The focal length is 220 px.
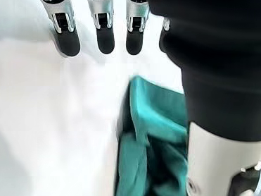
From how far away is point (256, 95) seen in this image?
0.187ft

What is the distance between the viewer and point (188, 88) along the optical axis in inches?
2.75

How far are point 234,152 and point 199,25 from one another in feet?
0.144

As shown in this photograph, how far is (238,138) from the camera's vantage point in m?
0.068

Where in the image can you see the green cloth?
[155, 181]

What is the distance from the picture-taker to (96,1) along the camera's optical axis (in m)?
0.130

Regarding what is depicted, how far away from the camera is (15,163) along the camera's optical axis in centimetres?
11.2

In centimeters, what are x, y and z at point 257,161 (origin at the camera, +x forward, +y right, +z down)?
(7.3, 4.2, 2.1)

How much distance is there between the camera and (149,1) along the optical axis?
0.059 meters

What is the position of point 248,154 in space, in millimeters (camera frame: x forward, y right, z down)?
(72, 38, 18)

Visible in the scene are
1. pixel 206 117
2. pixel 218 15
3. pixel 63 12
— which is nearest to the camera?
pixel 218 15

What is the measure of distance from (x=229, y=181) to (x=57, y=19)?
11.3 centimetres

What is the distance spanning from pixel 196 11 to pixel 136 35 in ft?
0.418

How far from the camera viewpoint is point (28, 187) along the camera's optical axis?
0.119 meters

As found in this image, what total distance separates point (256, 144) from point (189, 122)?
0.021 m

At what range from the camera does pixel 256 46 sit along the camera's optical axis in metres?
0.049

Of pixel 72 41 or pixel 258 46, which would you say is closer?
pixel 258 46

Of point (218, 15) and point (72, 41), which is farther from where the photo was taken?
point (72, 41)
